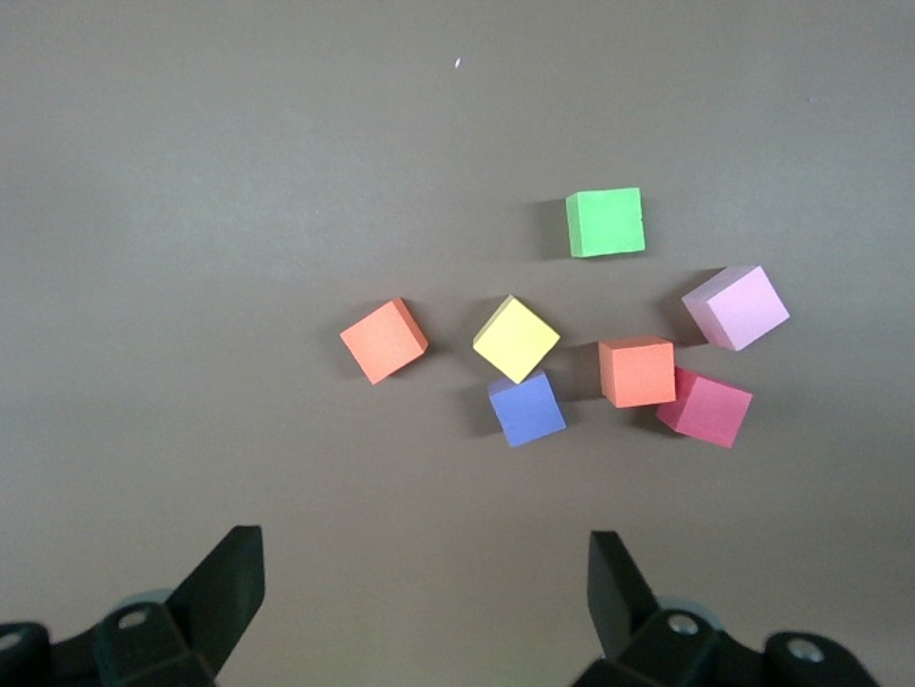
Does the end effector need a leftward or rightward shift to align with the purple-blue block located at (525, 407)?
Right, no doubt.
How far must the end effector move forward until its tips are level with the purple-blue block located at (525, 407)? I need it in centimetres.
About 38.6 centimetres, forward only.
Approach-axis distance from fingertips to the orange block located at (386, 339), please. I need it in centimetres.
The orange block located at (386, 339) is 38.2 centimetres ahead.
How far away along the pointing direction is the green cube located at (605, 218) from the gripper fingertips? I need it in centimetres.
About 37.2 centimetres.
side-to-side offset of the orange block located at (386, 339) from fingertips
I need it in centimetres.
6.4 centimetres to the left, more or less.
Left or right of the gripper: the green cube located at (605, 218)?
Pretty sure it's right.
